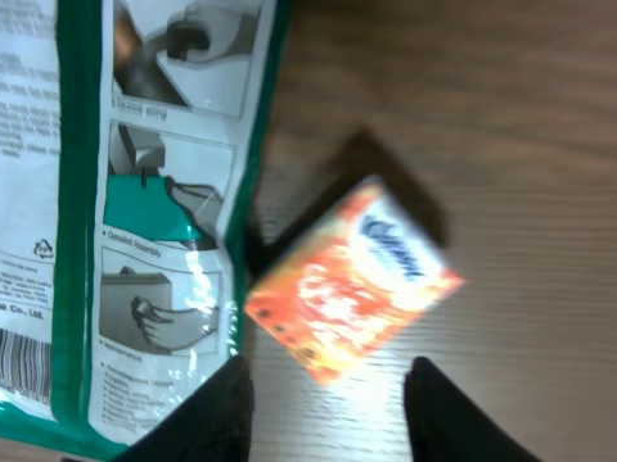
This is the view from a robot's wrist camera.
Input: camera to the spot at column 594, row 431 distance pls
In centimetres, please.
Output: 20.6 cm
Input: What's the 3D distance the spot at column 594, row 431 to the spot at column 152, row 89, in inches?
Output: 10.2 in
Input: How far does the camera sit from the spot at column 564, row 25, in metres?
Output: 0.157 m
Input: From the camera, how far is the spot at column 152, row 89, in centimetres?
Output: 14.3 cm
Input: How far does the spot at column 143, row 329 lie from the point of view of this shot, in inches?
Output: 6.6 in
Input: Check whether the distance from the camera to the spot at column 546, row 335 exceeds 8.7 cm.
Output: Yes
